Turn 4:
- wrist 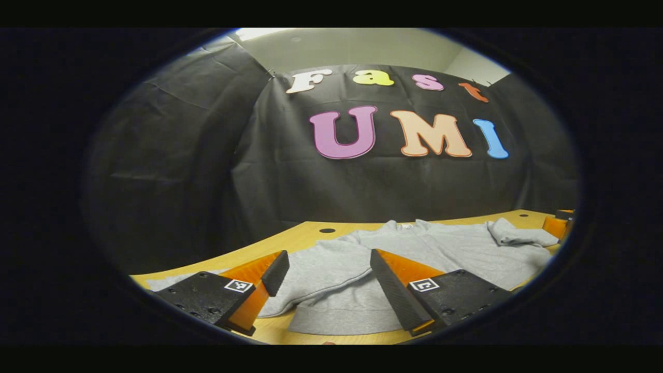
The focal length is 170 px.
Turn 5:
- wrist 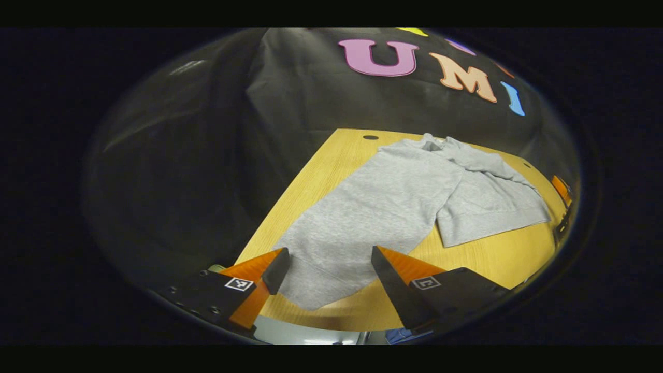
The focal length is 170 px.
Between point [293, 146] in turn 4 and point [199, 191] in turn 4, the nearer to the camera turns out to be point [199, 191] in turn 4.
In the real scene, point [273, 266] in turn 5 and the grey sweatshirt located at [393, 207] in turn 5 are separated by 7.4 inches, point to point.
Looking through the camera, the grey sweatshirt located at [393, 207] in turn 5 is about 9.2 inches away.
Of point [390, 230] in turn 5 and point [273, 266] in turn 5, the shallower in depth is point [273, 266] in turn 5.
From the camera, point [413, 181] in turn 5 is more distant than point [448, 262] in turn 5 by 4.8 inches.
